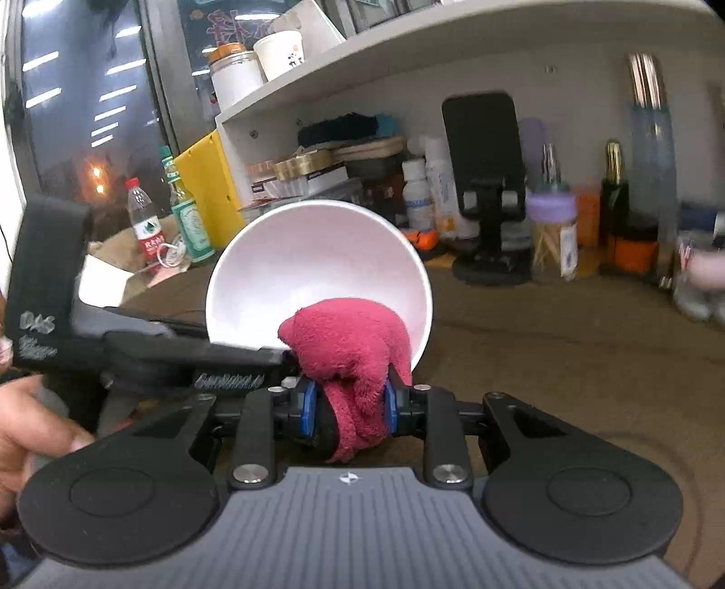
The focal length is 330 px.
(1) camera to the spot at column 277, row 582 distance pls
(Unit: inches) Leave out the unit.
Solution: 1.3
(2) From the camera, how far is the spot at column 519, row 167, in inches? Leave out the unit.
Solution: 9.8
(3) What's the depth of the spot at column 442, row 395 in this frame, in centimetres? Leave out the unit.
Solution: 9.2
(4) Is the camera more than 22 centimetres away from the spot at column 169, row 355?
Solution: No
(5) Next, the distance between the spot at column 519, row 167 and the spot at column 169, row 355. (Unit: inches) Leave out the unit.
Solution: 11.2
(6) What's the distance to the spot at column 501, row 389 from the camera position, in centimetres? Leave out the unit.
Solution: 17.8
